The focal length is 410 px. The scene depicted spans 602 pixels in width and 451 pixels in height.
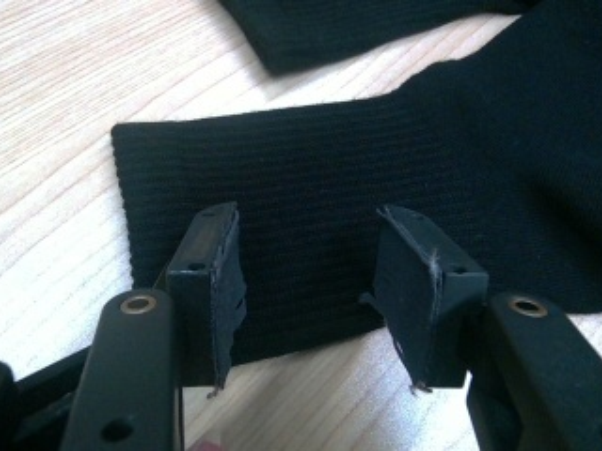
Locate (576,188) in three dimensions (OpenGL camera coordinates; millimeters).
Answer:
(87, 12, -135)

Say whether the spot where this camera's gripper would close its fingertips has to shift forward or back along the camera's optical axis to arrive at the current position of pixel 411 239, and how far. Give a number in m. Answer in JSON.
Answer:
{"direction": "back", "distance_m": 0.032}

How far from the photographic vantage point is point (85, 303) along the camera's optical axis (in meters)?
0.104

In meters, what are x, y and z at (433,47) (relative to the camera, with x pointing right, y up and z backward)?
(0.050, 0.068, -0.159)

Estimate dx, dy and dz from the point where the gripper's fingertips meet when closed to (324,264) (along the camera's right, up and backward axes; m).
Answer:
(0.005, -0.003, -0.001)

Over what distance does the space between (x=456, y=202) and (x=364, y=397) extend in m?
0.065

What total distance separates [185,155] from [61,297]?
5.3cm

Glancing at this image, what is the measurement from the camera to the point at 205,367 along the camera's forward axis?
0.240 feet

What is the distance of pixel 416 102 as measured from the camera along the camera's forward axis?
14.3 centimetres

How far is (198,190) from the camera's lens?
0.391ft

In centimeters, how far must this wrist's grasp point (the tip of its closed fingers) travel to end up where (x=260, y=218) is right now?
1.7

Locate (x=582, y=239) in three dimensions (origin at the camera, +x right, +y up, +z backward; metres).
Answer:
(0.086, -0.004, -0.131)

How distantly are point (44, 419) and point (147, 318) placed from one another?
0.067 feet

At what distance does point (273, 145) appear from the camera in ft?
0.423

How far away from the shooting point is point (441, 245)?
0.262 ft

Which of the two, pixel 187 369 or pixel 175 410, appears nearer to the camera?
pixel 175 410

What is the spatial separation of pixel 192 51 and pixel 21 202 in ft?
0.252

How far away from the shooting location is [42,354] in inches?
3.84

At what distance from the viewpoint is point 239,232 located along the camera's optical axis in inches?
4.55

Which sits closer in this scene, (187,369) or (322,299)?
(187,369)

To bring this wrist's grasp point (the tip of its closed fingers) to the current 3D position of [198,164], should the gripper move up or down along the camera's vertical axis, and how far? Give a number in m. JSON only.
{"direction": "up", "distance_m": 0.026}

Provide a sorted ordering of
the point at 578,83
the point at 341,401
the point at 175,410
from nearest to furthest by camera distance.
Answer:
the point at 175,410, the point at 341,401, the point at 578,83

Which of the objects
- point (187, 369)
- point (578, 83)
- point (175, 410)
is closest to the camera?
point (175, 410)

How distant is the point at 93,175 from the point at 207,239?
62 millimetres

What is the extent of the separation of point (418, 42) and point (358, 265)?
9.7 centimetres

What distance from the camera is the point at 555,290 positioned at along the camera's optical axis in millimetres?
123
